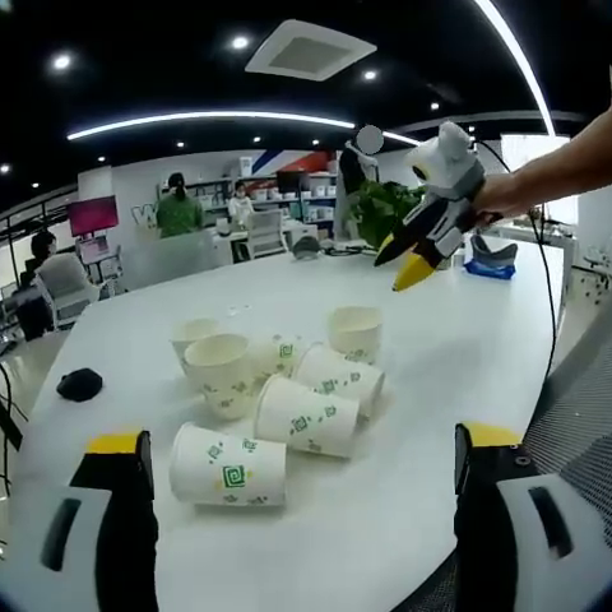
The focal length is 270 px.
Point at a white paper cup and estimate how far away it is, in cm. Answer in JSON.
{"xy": [323, 369], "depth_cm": 27.5}
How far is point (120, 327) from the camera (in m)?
0.621
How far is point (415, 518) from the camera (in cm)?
15.1
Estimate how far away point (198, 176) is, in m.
4.687
